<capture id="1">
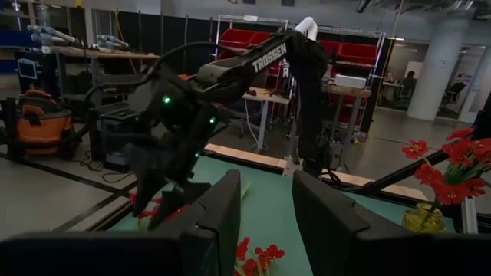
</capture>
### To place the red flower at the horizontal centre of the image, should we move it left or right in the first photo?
Left

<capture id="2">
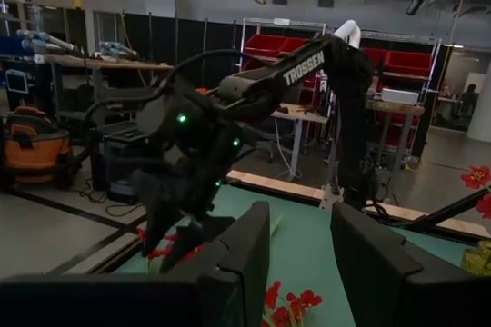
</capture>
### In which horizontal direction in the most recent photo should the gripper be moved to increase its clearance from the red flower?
Left

